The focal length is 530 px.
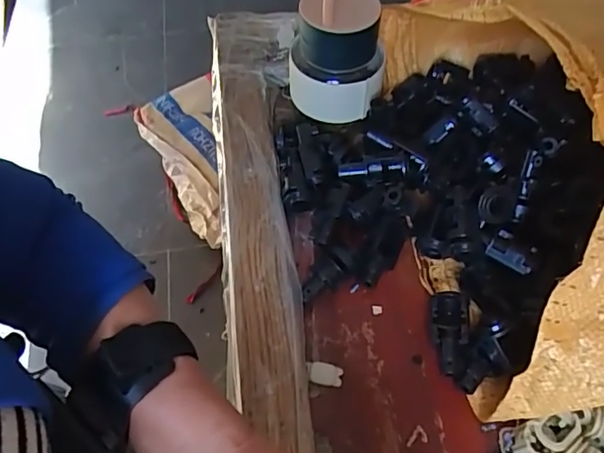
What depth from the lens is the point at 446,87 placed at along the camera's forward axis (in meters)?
0.482

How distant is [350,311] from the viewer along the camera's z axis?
37.2 centimetres

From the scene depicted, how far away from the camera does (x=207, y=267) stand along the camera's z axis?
1.213 metres

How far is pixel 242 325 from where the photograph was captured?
35.2 centimetres

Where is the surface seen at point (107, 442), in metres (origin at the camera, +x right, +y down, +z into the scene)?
(-0.096, 0.106, 0.265)

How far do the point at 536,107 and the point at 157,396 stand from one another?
35.5cm

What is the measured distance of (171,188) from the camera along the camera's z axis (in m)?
1.402

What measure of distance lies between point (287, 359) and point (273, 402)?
0.029m

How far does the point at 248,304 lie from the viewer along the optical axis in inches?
14.22

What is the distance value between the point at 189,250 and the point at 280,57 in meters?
0.831

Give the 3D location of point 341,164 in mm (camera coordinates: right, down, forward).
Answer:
(31, -49, 413)

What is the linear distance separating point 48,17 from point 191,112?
1106 mm

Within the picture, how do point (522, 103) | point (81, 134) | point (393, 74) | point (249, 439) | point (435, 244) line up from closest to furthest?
point (249, 439) → point (435, 244) → point (522, 103) → point (393, 74) → point (81, 134)

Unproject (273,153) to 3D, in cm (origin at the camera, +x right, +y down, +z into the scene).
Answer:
(-2.3, -6.0, 43.4)

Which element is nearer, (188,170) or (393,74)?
(393,74)

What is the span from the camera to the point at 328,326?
36.5 cm

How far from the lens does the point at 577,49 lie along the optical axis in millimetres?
254

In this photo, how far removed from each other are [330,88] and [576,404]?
27.4cm

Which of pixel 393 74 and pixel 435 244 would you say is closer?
pixel 435 244

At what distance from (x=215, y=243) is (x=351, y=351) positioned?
0.839 m

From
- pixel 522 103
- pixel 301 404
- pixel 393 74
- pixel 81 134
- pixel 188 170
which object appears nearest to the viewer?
pixel 301 404

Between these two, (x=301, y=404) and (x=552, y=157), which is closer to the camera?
(x=301, y=404)

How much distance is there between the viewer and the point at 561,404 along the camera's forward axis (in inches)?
10.97
